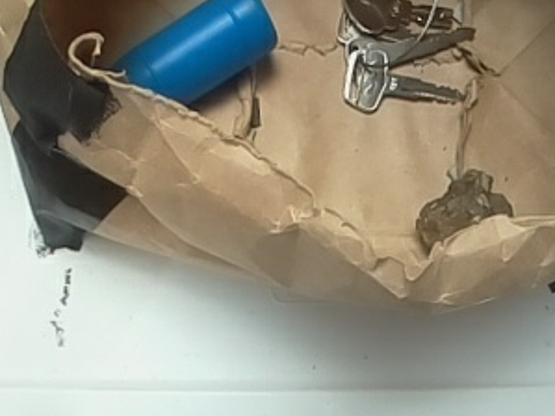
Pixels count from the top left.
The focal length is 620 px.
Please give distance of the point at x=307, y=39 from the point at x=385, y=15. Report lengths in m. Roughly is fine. 0.04 meters
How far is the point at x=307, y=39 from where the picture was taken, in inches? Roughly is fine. 12 inches
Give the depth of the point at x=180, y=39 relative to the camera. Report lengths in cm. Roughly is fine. 27 centimeters
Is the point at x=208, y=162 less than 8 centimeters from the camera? no
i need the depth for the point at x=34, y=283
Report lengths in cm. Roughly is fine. 27 centimeters
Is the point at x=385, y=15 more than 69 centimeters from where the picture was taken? no
